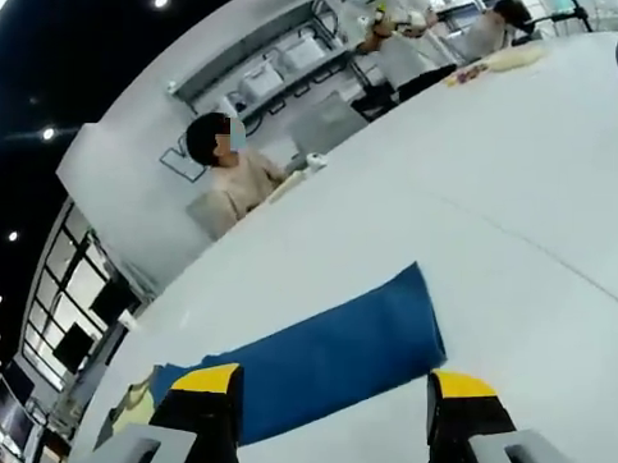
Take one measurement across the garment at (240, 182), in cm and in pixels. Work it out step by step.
Real span ≈ 41.3 cm
Endpoints: (209, 208), (268, 160)
Apparent span = √((268 − 209)² + (208 − 160)²) = 76 px
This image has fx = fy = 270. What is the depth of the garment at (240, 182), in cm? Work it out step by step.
Distance = focal length × real span / apparent span = 270 × 41.3 / 76 = 146.7 cm
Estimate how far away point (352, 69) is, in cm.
225.7
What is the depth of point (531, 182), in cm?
18.0
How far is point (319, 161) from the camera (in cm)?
79.1
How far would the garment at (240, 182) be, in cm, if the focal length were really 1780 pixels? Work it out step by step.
Distance = focal length × real span / apparent span = 1780 × 41.3 / 76 = 967.3 cm
